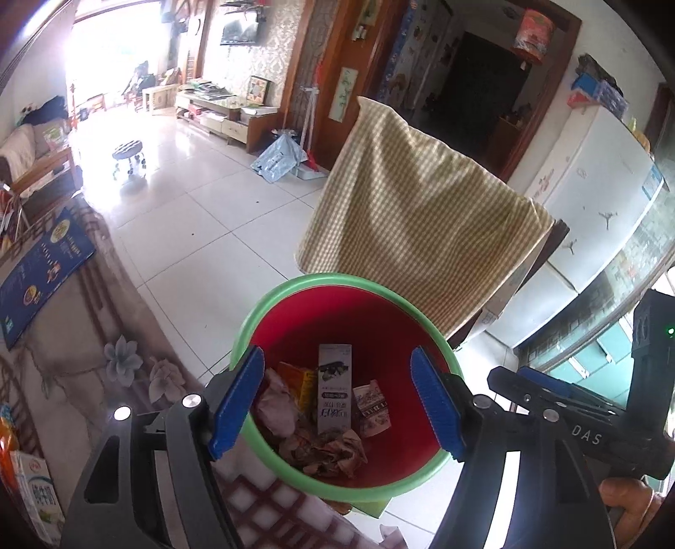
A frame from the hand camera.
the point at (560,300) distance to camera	103.1 centimetres
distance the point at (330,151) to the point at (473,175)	194.6 centimetres
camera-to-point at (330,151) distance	203.1 centimetres
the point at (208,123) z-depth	215.3 centimetres
